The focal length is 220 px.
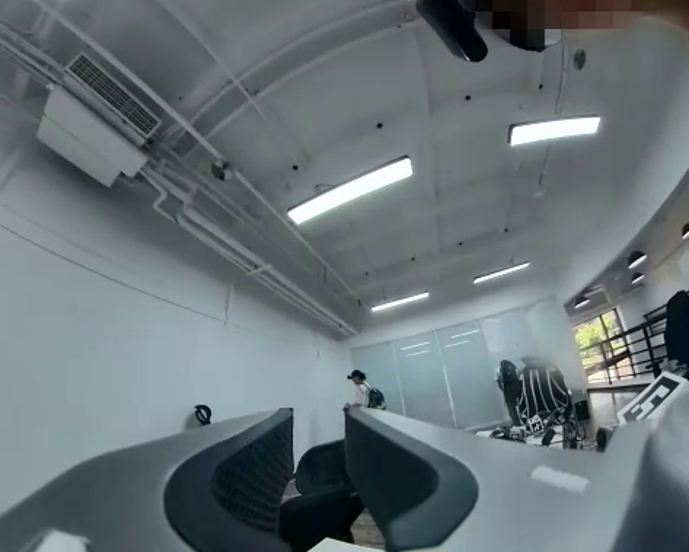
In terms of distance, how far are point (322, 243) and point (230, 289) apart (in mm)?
1318

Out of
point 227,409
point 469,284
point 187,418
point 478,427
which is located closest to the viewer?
point 187,418

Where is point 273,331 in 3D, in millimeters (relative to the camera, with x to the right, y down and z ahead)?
(-833, 643, 2418)

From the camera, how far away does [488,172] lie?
2.358 metres

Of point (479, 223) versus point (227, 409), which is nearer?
point (227, 409)

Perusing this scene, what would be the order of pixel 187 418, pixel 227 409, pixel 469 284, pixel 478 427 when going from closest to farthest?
pixel 187 418
pixel 227 409
pixel 478 427
pixel 469 284

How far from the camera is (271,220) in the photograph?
7.727 feet

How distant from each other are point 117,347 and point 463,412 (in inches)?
164.46

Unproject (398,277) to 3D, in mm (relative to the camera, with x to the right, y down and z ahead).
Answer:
(928, 15, 3798)

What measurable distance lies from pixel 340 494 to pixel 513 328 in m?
3.960

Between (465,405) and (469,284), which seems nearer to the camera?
(465,405)

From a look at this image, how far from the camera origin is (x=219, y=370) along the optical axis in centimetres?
155.4

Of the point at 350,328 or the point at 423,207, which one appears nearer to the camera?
the point at 423,207

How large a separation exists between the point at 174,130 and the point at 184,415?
83.53 inches

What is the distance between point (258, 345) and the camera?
211.3 centimetres

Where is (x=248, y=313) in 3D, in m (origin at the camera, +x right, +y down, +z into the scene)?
(-1.018, 0.389, 2.157)

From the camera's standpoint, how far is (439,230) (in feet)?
10.020

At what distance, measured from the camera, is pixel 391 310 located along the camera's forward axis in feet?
13.545

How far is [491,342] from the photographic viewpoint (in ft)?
10.603

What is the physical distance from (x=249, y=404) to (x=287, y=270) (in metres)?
1.676

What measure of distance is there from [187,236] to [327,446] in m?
2.067

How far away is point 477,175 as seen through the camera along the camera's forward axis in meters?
2.385

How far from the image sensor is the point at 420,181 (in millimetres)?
2384
